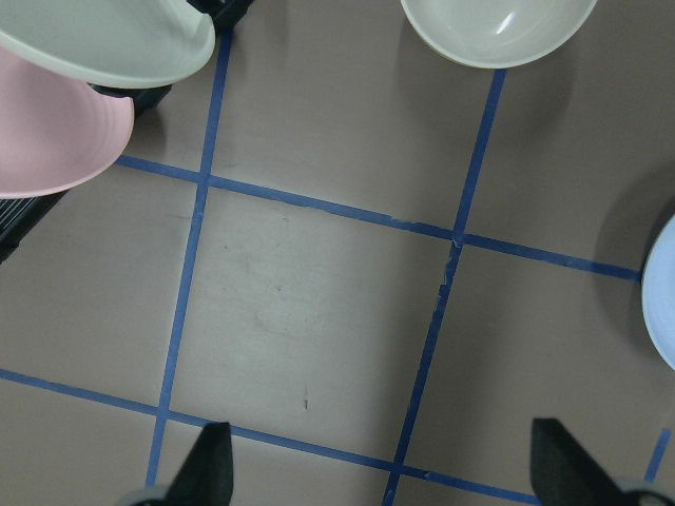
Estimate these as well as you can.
the plate at (64,132) z-depth - 41.9 centimeters
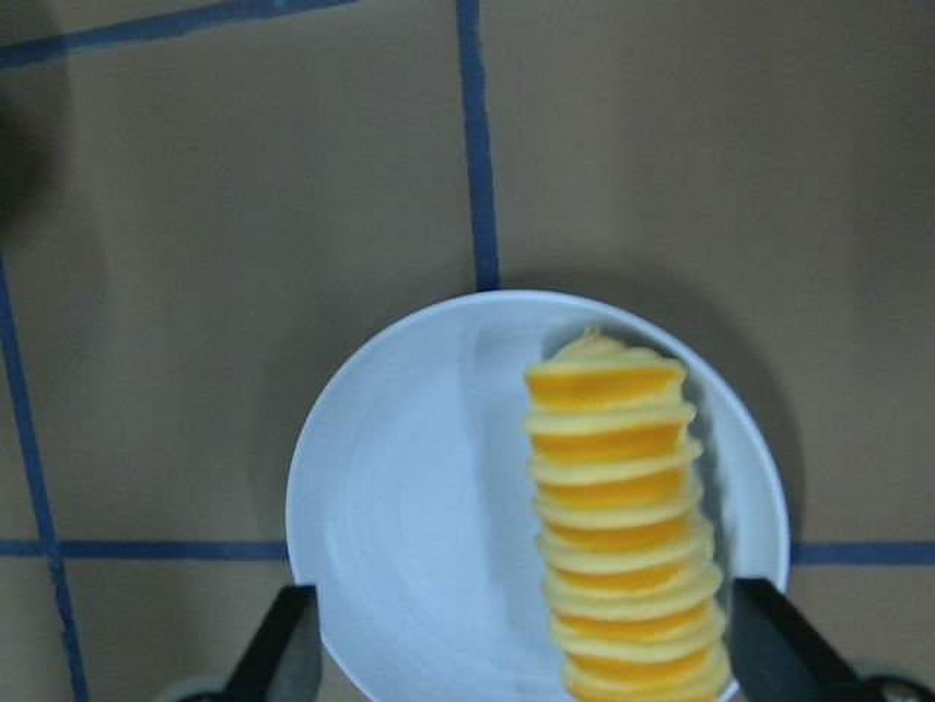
the plate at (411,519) z-depth - 30.5 centimeters
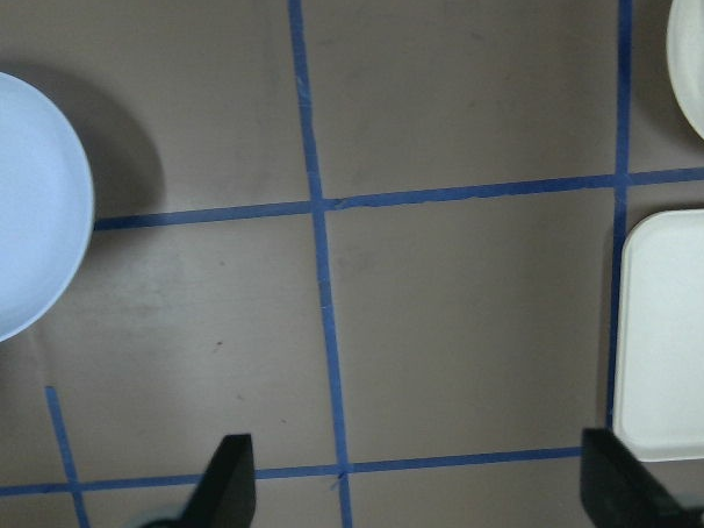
the plate at (680,342) z-depth - 45.3 centimeters
